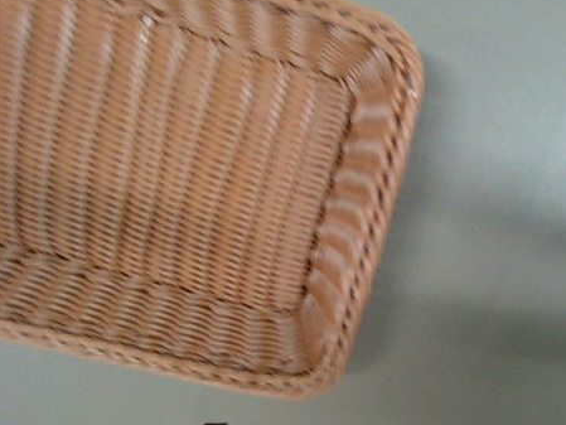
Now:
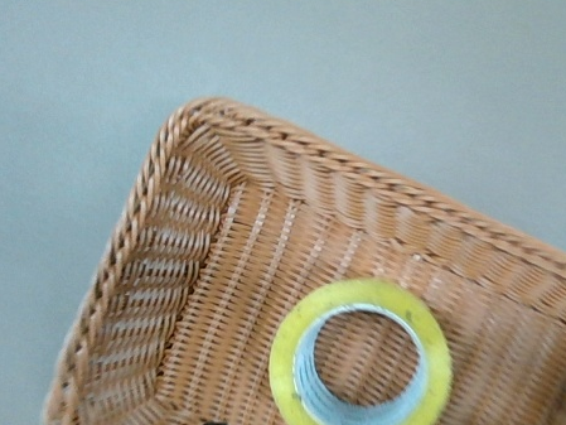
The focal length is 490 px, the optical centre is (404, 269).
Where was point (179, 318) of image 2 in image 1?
out of view
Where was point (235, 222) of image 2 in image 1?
out of view
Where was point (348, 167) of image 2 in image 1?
out of view
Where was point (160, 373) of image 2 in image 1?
out of view
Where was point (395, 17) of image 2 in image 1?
out of view
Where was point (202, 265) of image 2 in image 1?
out of view
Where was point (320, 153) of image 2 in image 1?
out of view
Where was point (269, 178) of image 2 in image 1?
out of view
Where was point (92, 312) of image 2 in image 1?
out of view
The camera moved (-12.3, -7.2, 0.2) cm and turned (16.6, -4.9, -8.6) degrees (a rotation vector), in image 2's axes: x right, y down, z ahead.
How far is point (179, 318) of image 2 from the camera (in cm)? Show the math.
Match in image 1: out of view, so can't triangulate
Depth ~ 35.3 cm
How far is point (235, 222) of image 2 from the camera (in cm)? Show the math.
Match in image 1: out of view, so can't triangulate
Depth ~ 35.0 cm
